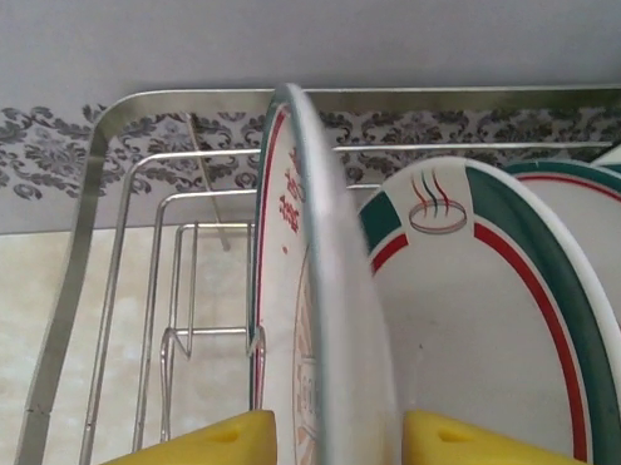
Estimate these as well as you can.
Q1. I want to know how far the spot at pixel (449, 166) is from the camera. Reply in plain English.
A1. The distance from the camera to the spot at pixel (449, 166) is 16.0 cm.

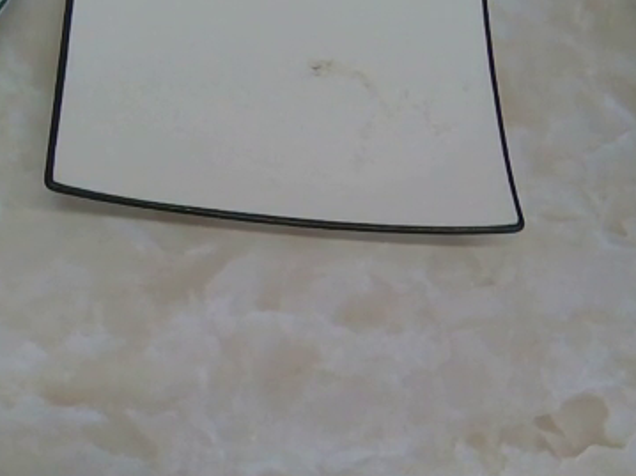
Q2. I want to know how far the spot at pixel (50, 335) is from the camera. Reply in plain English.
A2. The distance from the camera to the spot at pixel (50, 335) is 27.5 cm.

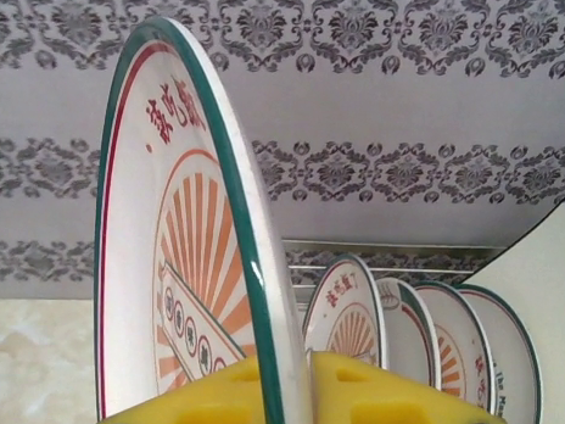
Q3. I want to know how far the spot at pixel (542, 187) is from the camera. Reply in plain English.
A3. The distance from the camera to the spot at pixel (542, 187) is 41.6 cm.

